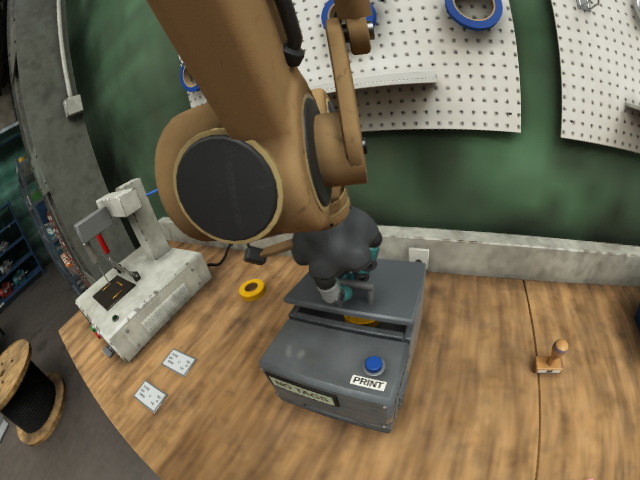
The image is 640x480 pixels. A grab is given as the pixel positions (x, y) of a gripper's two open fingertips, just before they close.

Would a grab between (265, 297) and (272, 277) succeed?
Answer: No

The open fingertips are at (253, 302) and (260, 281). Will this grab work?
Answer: Yes

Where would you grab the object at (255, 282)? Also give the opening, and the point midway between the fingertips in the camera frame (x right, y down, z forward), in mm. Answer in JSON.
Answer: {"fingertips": [[238, 298], [269, 285]], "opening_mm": 90, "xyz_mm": [-176, 138, 688]}

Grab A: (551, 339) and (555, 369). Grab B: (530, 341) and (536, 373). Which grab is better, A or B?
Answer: A

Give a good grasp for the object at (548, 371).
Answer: [[538, 352], [571, 355]]

